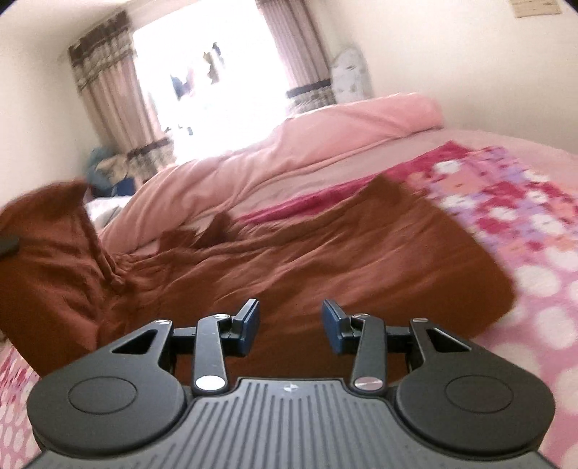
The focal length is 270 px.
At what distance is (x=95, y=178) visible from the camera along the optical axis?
1.893 m

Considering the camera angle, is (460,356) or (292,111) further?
(292,111)

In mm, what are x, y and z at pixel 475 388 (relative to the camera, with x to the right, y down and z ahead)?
(44, 35, 46)

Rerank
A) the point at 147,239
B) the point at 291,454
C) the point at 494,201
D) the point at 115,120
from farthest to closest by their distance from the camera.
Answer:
the point at 115,120, the point at 147,239, the point at 494,201, the point at 291,454

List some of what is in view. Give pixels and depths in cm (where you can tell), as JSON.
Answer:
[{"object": "large brown garment", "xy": [325, 260], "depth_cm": 23.1}, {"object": "bright window", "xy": [202, 90]}, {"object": "rolled pink duvet", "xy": [343, 133], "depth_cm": 74.9}, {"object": "pink-and-white flowered blanket", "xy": [506, 224], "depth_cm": 24.3}]

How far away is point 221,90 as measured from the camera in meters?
2.473

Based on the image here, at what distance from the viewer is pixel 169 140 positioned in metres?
2.036

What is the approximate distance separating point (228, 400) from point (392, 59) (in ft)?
6.750

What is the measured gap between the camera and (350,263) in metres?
0.225

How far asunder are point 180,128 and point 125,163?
0.862m

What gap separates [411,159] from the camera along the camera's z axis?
55.6 centimetres

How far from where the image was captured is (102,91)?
176.3 cm

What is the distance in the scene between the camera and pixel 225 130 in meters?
2.682

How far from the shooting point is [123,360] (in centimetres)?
5.8

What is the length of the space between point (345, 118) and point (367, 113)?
0.236ft

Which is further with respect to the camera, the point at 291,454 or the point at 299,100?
the point at 299,100

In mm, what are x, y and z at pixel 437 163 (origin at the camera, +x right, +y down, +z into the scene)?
(257, -139, 409)

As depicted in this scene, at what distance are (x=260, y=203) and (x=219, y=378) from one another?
60.5cm
